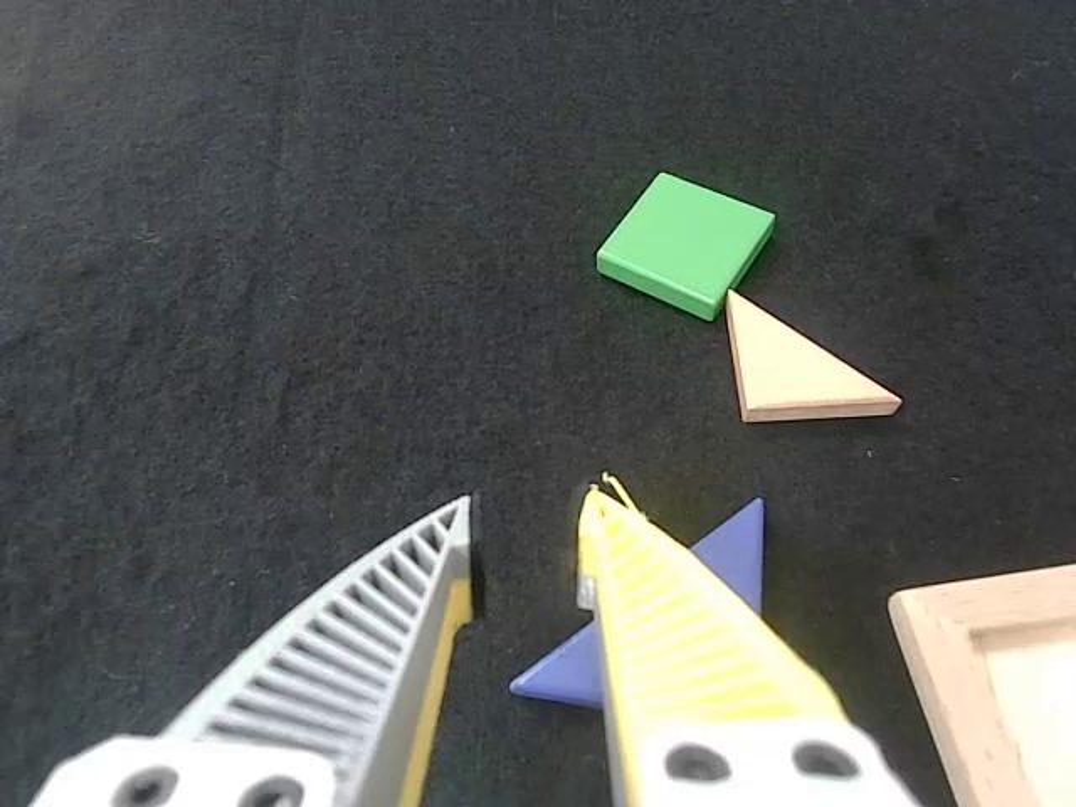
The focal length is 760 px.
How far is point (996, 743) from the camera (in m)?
0.138
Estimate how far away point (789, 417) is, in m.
0.180
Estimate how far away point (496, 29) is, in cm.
26.7
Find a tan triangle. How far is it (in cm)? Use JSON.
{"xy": [801, 374], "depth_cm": 18.0}
